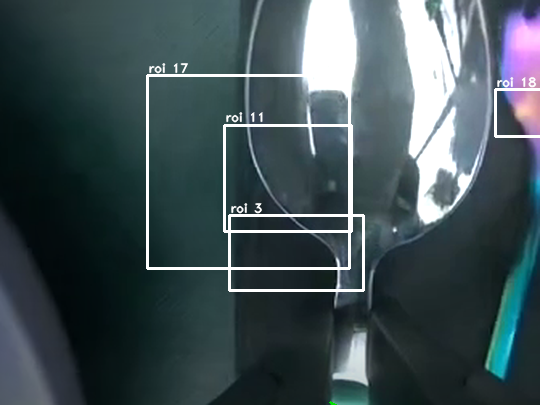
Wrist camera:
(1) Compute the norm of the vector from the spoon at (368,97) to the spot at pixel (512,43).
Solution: ~3.3 centimeters
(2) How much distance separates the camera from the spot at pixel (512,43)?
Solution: ~10.5 centimeters
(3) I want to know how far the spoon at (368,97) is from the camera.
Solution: ~10.1 centimeters
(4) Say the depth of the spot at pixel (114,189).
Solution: ~13.1 centimeters
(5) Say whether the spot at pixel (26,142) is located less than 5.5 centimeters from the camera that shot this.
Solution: no
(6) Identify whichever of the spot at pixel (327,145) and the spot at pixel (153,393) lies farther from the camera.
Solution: the spot at pixel (153,393)
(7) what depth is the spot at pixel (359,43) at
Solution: ~9.9 centimeters
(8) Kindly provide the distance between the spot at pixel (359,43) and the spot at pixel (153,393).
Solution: ~10.9 centimeters
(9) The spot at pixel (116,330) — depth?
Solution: ~14.3 centimeters
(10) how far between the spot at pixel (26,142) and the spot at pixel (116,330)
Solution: ~5.4 centimeters
